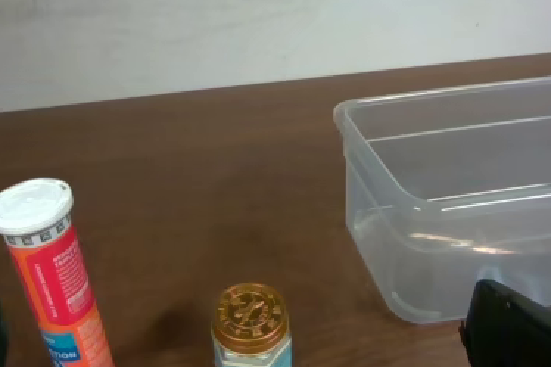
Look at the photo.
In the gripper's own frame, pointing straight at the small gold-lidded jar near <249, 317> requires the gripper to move down.
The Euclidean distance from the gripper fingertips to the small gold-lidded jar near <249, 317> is 16cm.
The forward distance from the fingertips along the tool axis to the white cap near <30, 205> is 9cm.
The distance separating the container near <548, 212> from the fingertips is 24cm.
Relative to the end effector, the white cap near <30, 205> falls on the left.
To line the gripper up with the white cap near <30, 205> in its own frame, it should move 9cm to the left and 4cm down.
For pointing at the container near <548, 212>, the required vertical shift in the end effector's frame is down.
